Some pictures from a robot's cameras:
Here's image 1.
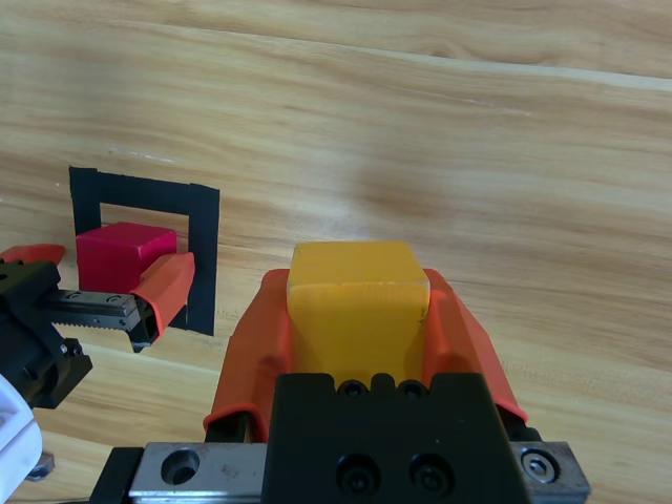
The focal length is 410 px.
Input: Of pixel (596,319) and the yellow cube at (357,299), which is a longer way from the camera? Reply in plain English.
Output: Of pixel (596,319) and the yellow cube at (357,299), the one farther from the camera is pixel (596,319).
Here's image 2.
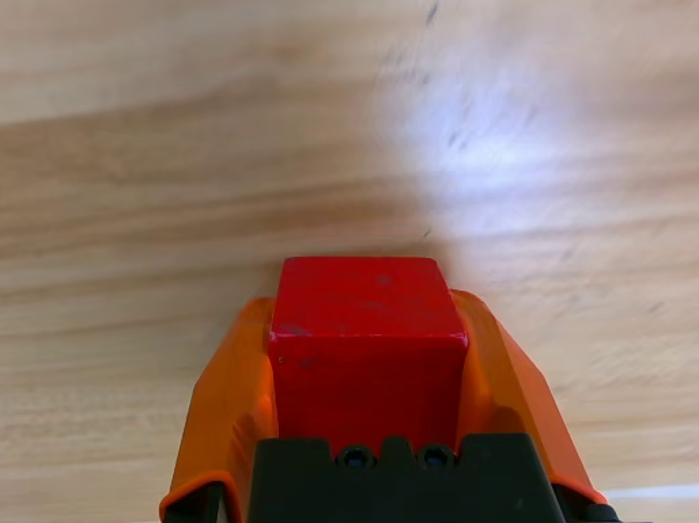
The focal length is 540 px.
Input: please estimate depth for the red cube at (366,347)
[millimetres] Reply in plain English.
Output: From the viewpoint of this photo, the red cube at (366,347) is 111 millimetres away.
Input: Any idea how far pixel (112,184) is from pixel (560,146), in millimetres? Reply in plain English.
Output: The distance separating pixel (112,184) and pixel (560,146) is roughly 115 millimetres.
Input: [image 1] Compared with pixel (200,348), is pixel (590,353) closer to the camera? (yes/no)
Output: yes
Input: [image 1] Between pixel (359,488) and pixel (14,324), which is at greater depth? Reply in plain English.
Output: Checking pixel (359,488) against pixel (14,324), the farther from the camera turns out to be pixel (14,324).
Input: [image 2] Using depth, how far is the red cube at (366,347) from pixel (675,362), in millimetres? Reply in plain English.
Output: distance from the red cube at (366,347) to pixel (675,362) is roughly 107 millimetres
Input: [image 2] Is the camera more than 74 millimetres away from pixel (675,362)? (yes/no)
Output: yes
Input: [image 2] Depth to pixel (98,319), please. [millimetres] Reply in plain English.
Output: Looking through the camera, pixel (98,319) is about 153 millimetres away.
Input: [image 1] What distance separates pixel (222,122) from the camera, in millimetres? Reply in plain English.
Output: From where the picture was taken, pixel (222,122) is about 239 millimetres away.
